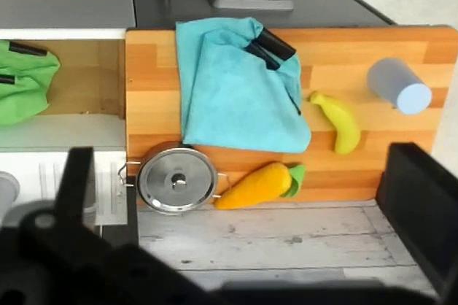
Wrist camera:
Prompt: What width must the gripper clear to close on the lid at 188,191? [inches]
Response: 4.1 inches

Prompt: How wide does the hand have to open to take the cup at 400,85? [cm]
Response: 4.1 centimetres

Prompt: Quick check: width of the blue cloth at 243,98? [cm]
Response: 14.0 centimetres

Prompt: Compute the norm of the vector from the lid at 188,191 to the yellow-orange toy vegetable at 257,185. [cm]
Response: 8.9 centimetres

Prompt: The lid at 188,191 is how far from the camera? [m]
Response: 0.694 metres

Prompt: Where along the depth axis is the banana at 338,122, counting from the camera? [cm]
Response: 62.8 centimetres

